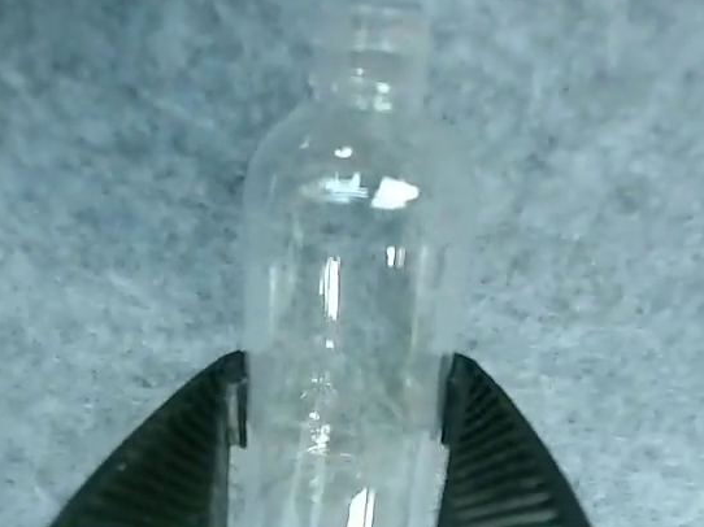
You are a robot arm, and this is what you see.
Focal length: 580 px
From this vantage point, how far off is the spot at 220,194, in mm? 124 millimeters
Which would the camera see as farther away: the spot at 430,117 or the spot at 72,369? the spot at 72,369
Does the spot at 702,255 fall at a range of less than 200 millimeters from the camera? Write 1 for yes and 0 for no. 1
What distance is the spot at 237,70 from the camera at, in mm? 113 millimeters
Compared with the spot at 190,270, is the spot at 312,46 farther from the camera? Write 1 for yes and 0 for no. 0
